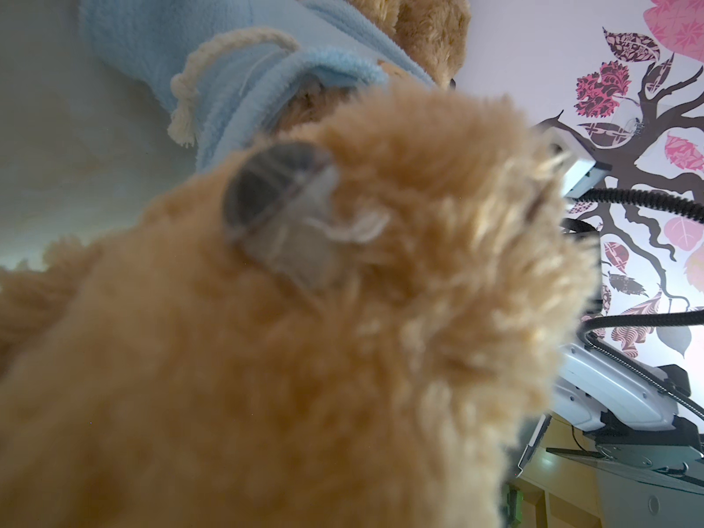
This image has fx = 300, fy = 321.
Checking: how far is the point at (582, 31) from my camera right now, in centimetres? That's 49.8 cm.
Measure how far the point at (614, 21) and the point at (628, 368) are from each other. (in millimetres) Around 533 mm, point to point.
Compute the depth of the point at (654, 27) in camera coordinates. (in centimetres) I'd estimate 45.9 cm.
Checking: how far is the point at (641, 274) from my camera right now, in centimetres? Approximately 59.8 cm.
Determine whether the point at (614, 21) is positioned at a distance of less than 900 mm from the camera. Yep
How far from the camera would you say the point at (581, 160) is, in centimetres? Roughly 17.3 cm from the viewpoint.
